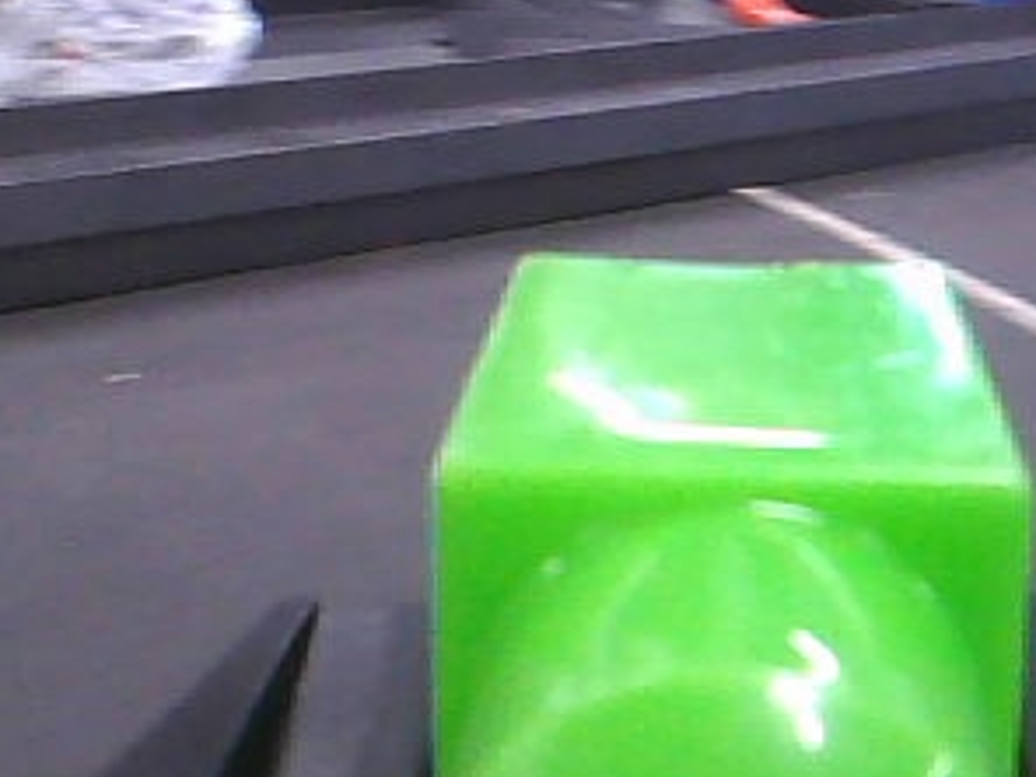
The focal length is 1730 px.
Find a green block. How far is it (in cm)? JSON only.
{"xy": [729, 470], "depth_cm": 10.3}
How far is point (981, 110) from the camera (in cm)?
139.2
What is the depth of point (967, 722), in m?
0.09
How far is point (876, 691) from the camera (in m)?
0.09
